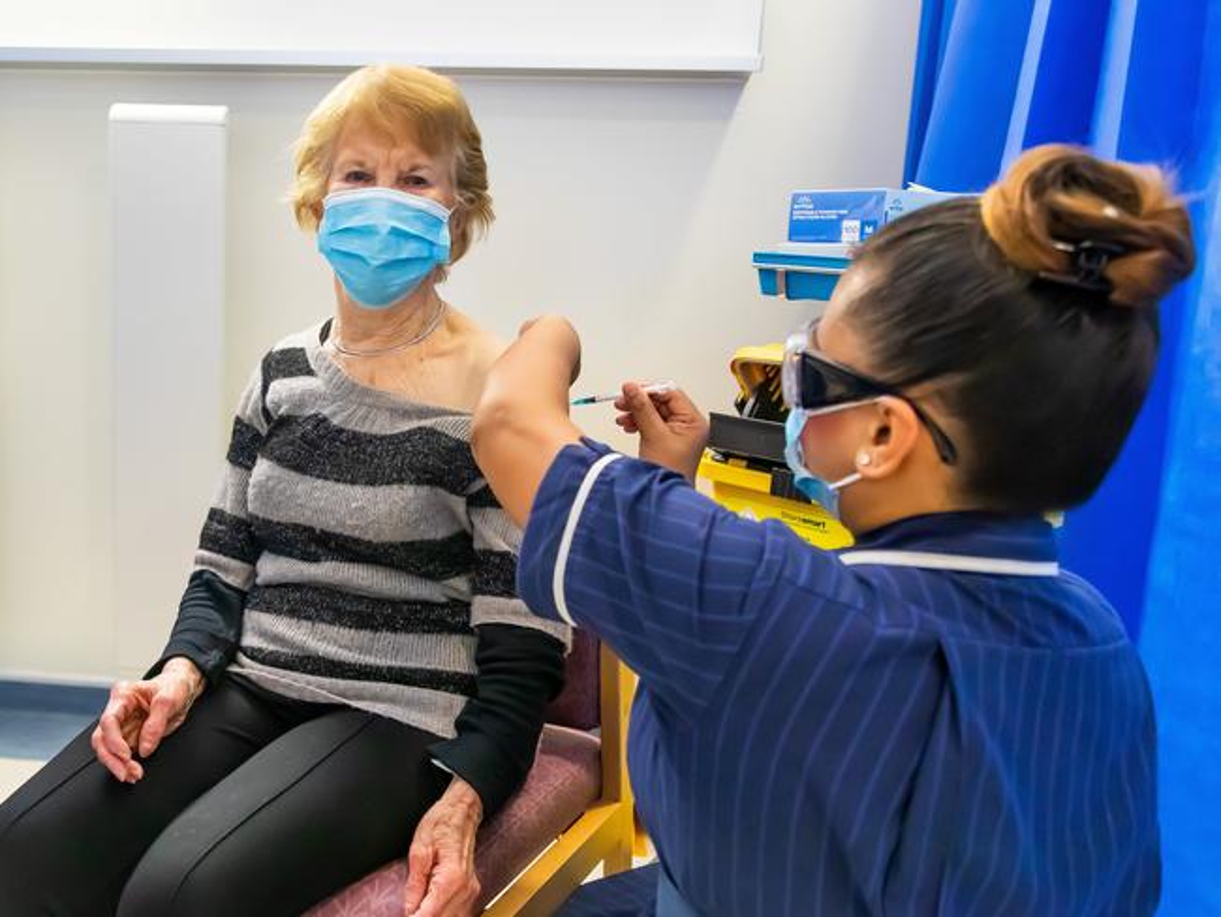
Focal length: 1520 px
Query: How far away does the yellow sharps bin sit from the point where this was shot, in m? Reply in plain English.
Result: Roughly 1.90 metres.
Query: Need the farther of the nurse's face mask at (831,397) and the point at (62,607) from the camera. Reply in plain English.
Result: The point at (62,607) sits farther back.
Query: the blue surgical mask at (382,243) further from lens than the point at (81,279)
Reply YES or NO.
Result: NO
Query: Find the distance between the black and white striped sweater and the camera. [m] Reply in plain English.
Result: Depth: 1.56 metres.
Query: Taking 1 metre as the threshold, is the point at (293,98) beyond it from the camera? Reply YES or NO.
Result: YES
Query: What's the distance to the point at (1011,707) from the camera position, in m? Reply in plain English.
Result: Close to 1.03 metres.
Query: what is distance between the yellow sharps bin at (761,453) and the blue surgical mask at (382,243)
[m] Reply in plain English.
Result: Roughly 0.58 metres.
